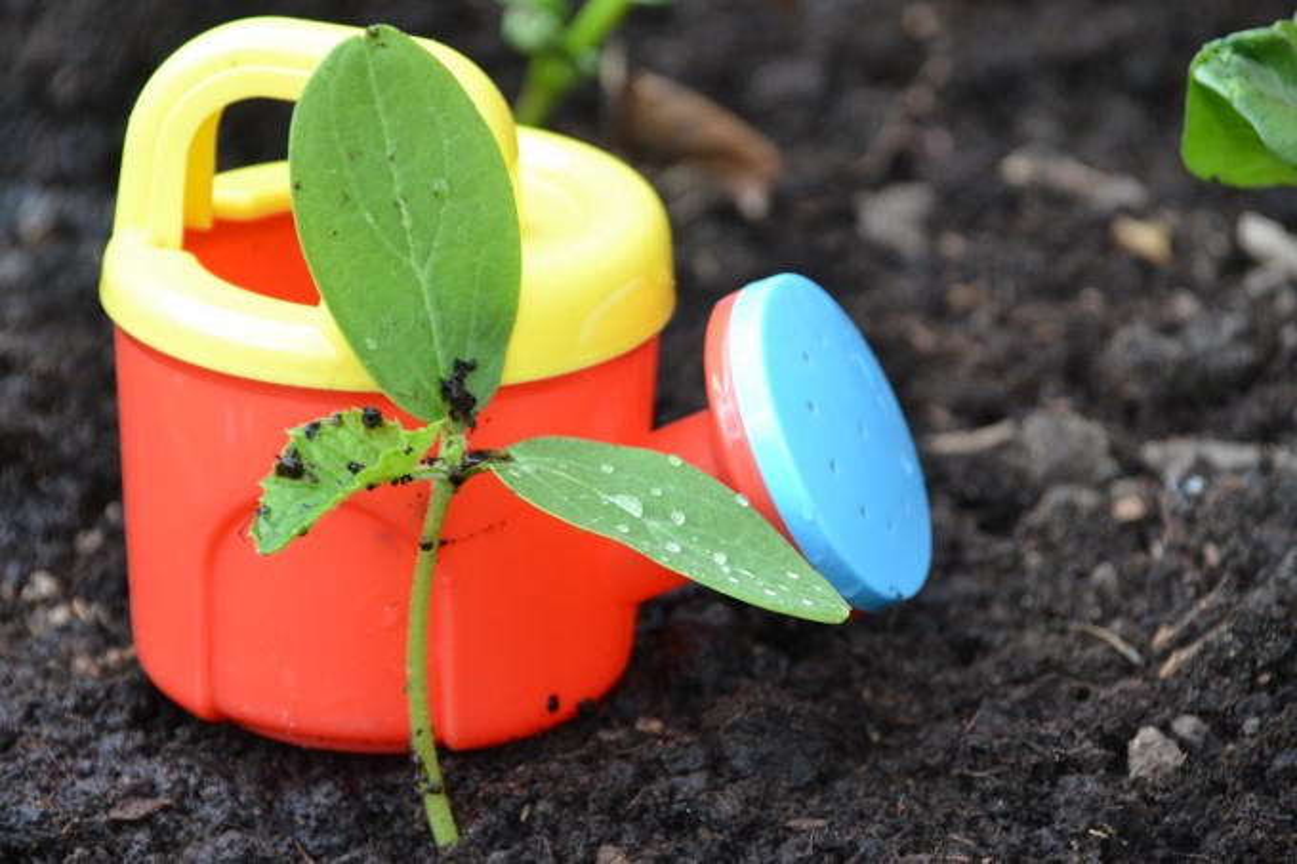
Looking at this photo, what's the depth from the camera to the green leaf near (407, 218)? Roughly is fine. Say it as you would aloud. Thirty-six centimetres
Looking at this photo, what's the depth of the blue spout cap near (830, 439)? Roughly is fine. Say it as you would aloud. Thirty-nine centimetres
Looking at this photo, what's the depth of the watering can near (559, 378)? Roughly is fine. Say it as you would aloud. Thirty-eight centimetres
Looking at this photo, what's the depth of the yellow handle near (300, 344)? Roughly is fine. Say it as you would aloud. Thirty-seven centimetres
